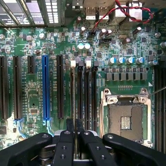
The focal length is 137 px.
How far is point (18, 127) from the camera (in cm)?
18.4
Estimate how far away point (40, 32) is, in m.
0.195
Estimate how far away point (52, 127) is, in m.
0.197
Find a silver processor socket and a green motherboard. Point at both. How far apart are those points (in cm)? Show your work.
Silver processor socket: pixel (125, 119), depth ≈ 19.8 cm
Green motherboard: pixel (39, 41), depth ≈ 19.5 cm
Offset in the image plane ≈ 16.9 cm
Depth offset = 19.8 - 19.5 = 0.3 cm
Distance = sqrt(offset in the image plane^2 + depth offset^2) = sqrt(16.9^2 + 0.3^2) = 16.9 cm
